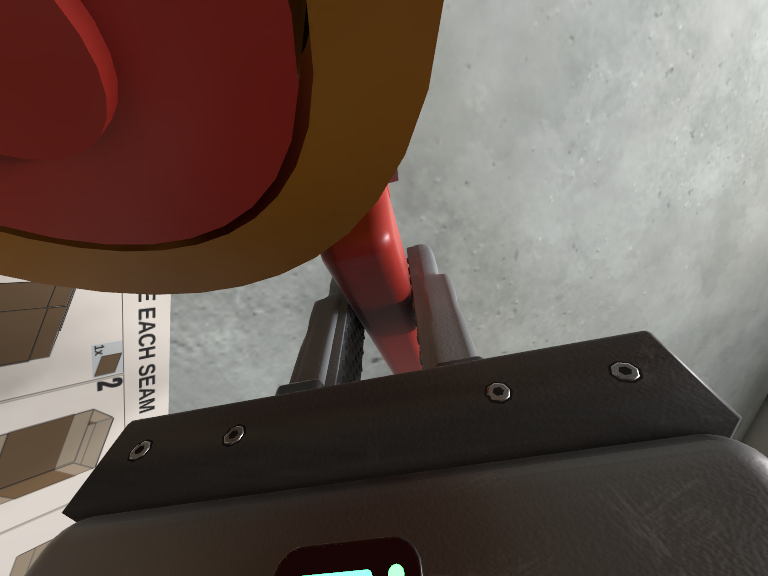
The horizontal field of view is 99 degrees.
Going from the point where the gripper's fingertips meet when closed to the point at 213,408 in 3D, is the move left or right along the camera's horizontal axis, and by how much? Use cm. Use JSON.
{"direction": "left", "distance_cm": 3.8}

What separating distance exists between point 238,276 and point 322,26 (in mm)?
54

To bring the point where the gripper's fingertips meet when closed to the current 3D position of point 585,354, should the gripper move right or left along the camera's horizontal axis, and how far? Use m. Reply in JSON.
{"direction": "right", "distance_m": 0.035}

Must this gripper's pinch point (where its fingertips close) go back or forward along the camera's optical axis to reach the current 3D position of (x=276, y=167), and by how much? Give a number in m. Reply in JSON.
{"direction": "back", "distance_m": 0.098}

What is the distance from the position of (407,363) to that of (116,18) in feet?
0.47

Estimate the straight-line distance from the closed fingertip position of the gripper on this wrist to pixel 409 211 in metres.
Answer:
0.31

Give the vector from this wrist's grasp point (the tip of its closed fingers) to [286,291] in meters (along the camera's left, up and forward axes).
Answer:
(0.125, -0.012, 0.267)

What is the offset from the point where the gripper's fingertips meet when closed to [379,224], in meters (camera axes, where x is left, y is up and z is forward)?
(0.002, 0.009, -0.064)

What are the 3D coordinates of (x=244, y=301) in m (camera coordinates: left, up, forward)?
(0.172, -0.017, 0.405)

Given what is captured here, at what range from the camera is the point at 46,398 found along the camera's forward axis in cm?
22.0

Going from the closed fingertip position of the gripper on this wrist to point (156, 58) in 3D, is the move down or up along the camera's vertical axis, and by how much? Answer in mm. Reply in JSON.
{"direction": "up", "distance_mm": 21}

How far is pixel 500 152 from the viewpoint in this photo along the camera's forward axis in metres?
0.46

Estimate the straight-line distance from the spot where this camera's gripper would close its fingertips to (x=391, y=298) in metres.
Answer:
0.05

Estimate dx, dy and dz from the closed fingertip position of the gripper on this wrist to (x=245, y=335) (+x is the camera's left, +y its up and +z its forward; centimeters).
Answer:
(17.7, -6.8, 26.6)

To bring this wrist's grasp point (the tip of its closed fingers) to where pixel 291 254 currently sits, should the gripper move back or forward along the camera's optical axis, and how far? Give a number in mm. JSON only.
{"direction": "back", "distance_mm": 80}

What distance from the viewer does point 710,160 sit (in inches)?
24.10

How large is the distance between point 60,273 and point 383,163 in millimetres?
73

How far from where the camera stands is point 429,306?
4.09 inches

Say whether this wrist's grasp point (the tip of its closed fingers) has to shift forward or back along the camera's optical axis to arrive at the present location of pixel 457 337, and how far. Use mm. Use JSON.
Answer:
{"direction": "back", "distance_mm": 63}

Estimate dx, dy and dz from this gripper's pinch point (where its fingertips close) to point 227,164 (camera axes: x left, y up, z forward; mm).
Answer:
(26, 12, -99)
